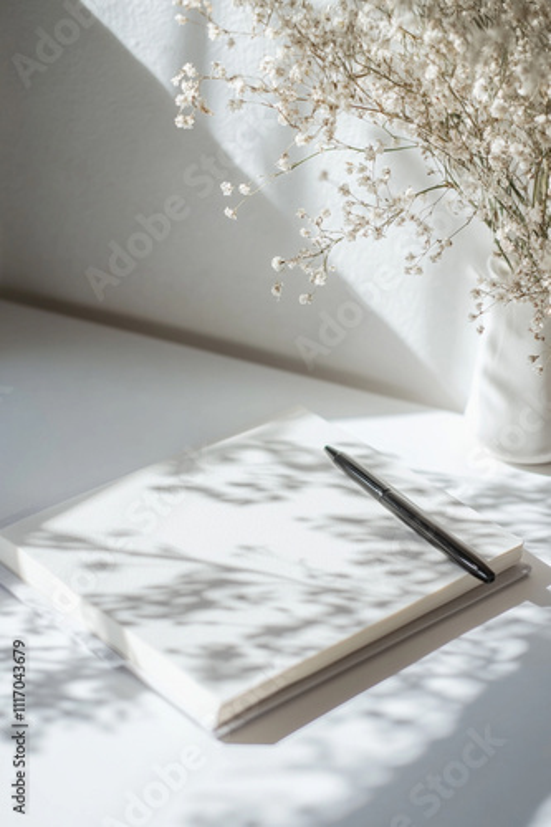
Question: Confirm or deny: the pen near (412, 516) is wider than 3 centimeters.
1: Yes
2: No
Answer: 2

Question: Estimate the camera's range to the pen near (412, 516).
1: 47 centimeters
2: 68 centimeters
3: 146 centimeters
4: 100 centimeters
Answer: 4

